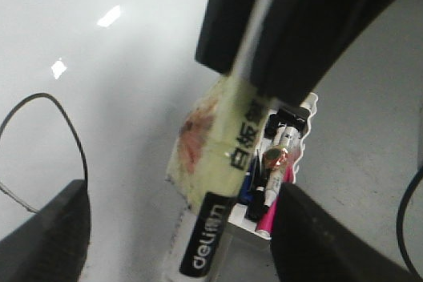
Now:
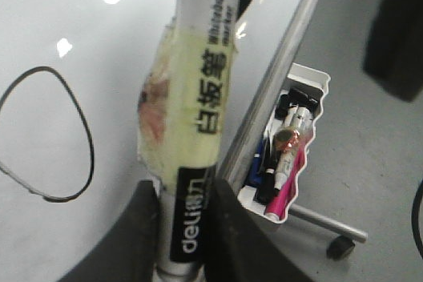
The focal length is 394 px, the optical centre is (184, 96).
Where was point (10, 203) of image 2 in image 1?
[9, 220]
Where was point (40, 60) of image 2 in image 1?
[38, 86]
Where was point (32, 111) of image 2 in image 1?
[30, 135]
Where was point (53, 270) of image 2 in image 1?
out of view
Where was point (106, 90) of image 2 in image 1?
[99, 113]
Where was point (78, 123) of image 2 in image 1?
[73, 145]
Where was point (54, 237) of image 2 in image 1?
hidden
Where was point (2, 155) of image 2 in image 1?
[3, 176]
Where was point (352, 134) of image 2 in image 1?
[345, 152]
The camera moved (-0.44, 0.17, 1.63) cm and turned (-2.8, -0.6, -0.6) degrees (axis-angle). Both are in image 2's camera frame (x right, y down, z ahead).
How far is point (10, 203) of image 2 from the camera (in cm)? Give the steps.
Same point in image 1: (9, 220)
Lens distortion: small
Without the rotation = (9, 220) rotated by (2.8, 0.6, 0.6) degrees = (15, 197)
Disparity in y = 197 − 203 = -6 px, too small to triangulate
Depth ≈ 17.2 cm
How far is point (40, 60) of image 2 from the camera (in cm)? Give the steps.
Same point in image 1: (38, 86)
Lens distortion: small
Without the rotation = (38, 86) rotated by (2.8, 0.6, 0.6) degrees = (43, 65)
Disparity in y = 65 − 60 = 5 px, too small to triangulate
Depth ≈ 19.4 cm
